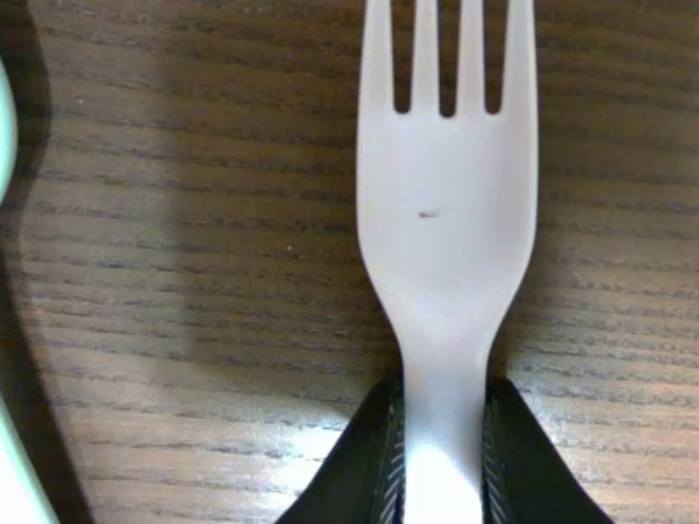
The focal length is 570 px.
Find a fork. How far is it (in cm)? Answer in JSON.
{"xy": [447, 167], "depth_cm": 8.1}
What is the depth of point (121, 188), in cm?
8.2
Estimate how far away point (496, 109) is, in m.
0.080
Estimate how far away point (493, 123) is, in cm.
8.0
